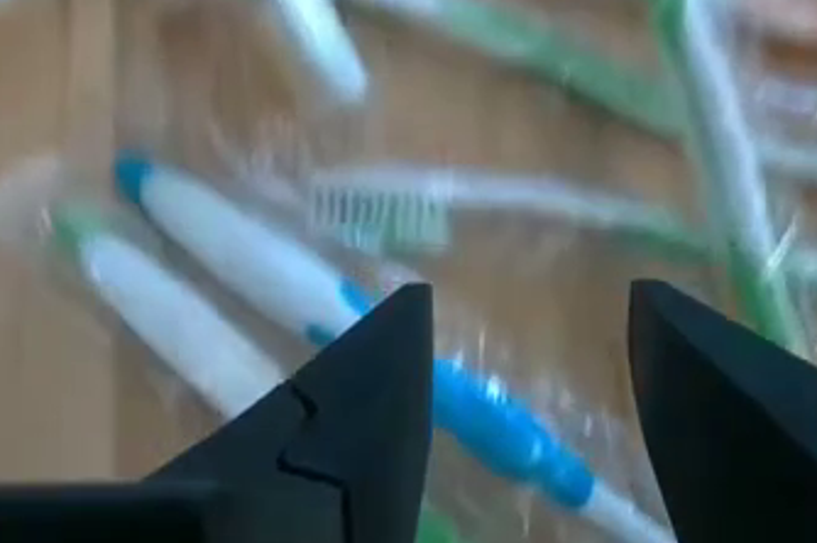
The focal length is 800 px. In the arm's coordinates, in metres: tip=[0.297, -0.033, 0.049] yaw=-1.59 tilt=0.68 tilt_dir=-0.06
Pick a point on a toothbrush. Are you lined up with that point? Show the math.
Toothbrush: pixel (693, 37)
Spot straight below the gripper: (504, 354)
Error right in the picture ≈ 0.043 m
Error up in the picture ≈ 0.071 m
Picture right, in the arm's axes = (cos(yaw), sin(yaw)) = (cos(-1.59), sin(-1.59)) = (-0.019, -1.000)
Picture up, in the arm's axes = (-sin(yaw), cos(yaw)) = (1.000, -0.019)
Move = error right × picture right + error up × picture up = 0.043 × (-0.019, -1.000) + 0.071 × (1.000, -0.019) = (0.070, -0.044) m
Goal = tip + move = (0.297, -0.033) + (0.070, -0.044) = (0.367, -0.077) m
Distance to move = √(0.070² + (-0.044)²) = 0.083 m
Lined up (within 0.02 m)? 0.083 ≥ 0.02, so no
